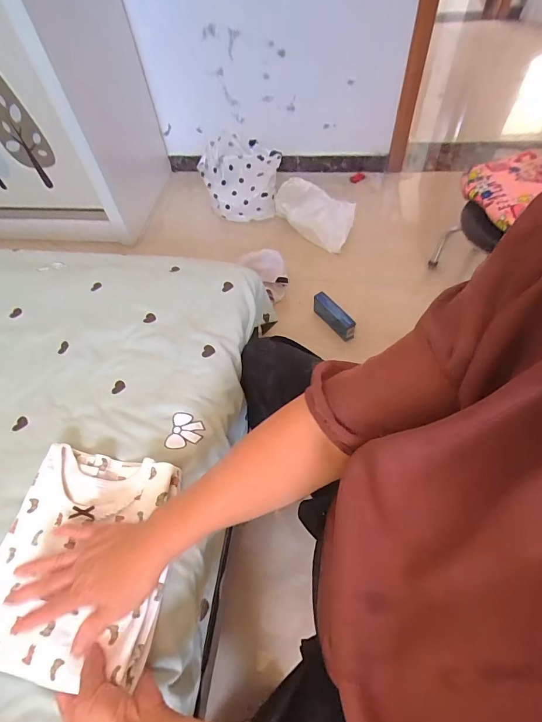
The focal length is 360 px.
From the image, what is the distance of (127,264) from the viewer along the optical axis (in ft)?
2.636

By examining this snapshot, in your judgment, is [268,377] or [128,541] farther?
[268,377]

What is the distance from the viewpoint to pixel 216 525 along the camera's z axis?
0.372 meters

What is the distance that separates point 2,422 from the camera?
0.584m

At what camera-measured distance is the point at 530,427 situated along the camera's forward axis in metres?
0.178

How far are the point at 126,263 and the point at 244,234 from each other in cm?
99.8

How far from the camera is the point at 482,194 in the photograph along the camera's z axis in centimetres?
105.9

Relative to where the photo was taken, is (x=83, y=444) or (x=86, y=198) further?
(x=86, y=198)

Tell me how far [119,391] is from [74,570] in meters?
0.280

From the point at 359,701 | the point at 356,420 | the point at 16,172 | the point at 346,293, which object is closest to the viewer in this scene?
the point at 359,701

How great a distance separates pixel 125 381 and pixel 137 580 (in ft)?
1.077

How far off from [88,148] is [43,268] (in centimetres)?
84.1

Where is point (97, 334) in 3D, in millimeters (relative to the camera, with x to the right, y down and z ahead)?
(-326, -49, 679)

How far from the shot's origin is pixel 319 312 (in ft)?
4.115

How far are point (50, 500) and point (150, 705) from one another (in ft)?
0.879

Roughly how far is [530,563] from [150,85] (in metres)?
2.402

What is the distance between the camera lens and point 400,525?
247mm

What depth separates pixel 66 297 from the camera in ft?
2.447

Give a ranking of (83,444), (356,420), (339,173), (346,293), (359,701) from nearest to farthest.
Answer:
(359,701) → (356,420) → (83,444) → (346,293) → (339,173)

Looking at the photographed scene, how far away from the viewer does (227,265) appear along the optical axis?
732mm

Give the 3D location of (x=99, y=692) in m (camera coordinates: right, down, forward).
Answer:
(-0.164, 0.316, 0.344)

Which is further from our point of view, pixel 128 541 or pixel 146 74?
pixel 146 74

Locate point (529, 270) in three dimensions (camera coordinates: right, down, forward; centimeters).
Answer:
(14.2, -5.0, 19.8)
